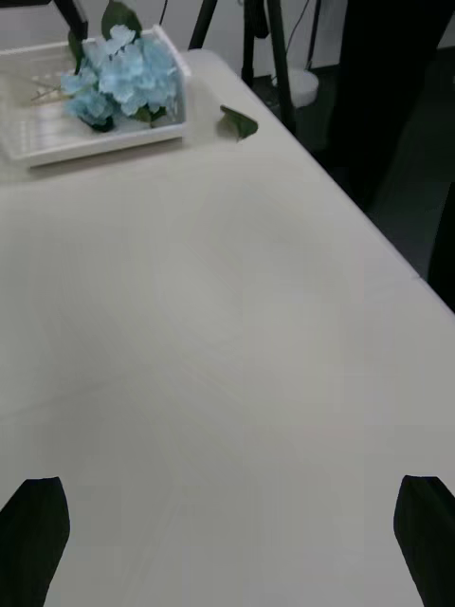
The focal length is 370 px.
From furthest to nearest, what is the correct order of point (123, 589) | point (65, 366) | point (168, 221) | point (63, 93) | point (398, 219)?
point (398, 219) → point (63, 93) → point (168, 221) → point (65, 366) → point (123, 589)

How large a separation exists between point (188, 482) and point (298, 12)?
9.192 ft

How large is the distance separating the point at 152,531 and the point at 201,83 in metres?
0.94

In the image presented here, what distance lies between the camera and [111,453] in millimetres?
399

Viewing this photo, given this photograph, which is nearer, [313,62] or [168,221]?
[168,221]

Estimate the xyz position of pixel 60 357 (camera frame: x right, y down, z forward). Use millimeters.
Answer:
(-205, 66, 469)

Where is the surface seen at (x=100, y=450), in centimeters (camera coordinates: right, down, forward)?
(-13.3, 15.8, 40.1)

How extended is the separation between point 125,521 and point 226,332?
0.780ft

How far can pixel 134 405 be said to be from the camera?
0.43 meters

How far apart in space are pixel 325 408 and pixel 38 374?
13.66 inches

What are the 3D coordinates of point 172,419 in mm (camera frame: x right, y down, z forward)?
(-56, 130, 420)

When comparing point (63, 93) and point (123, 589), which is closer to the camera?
point (123, 589)

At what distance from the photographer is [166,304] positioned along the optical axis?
514mm

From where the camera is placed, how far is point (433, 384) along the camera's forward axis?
0.44m

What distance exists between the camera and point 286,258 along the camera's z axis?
1.847ft

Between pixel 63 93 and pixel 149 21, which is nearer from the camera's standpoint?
pixel 63 93

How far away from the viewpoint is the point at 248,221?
0.61m

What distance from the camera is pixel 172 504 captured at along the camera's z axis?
0.37 meters

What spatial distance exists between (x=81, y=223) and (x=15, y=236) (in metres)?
0.11

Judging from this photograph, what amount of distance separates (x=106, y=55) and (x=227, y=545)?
0.76 meters

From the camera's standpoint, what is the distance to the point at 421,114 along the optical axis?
90.38 inches

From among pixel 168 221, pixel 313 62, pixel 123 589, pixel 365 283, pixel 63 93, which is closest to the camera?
pixel 123 589

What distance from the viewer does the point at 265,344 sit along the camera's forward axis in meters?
0.47
